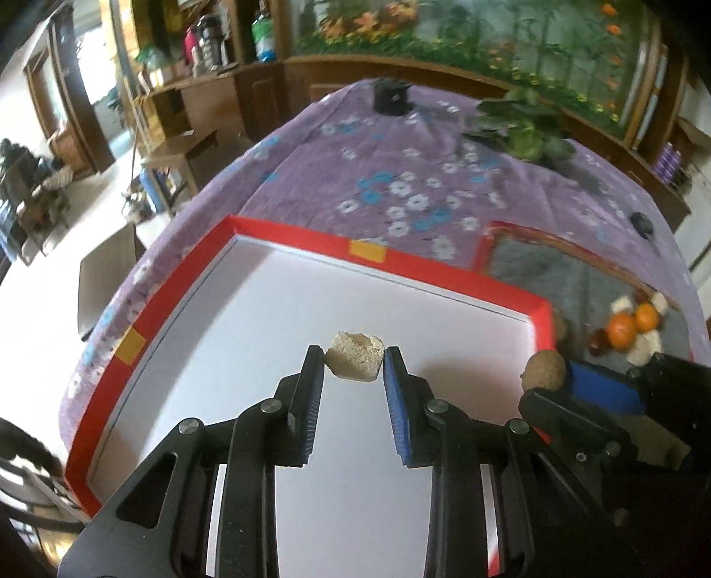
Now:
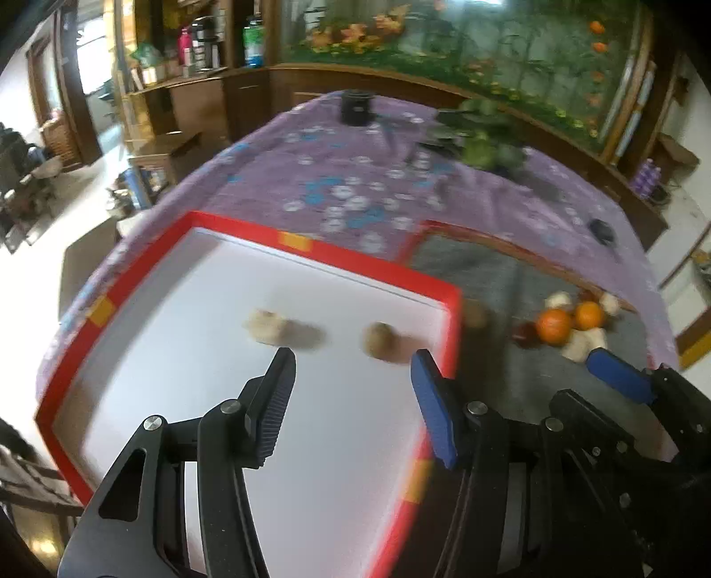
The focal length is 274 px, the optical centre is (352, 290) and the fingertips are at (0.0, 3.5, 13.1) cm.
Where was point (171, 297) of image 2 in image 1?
[214, 323]
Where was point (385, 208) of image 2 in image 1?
[448, 207]
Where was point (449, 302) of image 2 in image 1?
[535, 314]
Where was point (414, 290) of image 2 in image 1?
[498, 302]
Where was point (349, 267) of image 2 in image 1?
[427, 279]
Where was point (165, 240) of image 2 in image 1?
[201, 252]
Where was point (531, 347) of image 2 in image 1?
[600, 354]
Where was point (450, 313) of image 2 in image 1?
[538, 327]
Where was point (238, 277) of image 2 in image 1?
[297, 294]
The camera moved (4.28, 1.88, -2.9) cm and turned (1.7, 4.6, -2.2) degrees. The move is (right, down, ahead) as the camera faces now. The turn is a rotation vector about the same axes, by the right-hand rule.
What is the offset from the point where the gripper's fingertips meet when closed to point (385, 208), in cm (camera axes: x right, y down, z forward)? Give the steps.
In image 1: (448, 207)
Lens distortion: too large to triangulate
Depth ≈ 29.6 cm
Right of the camera ≈ 3.7 cm
Down from the camera ≈ -9.2 cm
Offset = (right, down, depth) - fingertips = (3.7, -9.2, 29.6) - (0.0, 3.5, 13.1) = (3.7, -12.7, 16.5) cm
Would the fingertips close on that exact spot? no
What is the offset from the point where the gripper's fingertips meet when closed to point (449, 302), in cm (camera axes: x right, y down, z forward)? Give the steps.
In image 1: (535, 314)
Lens distortion: too large to triangulate
Depth ≈ 19.6 cm
Right of the camera ≈ 7.3 cm
Down from the camera ≈ 0.9 cm
Offset = (right, down, depth) - fingertips = (7.3, 0.9, 19.6) - (0.0, 3.5, 13.1) = (7.3, -2.6, 6.5) cm
Would the fingertips close on that exact spot? no
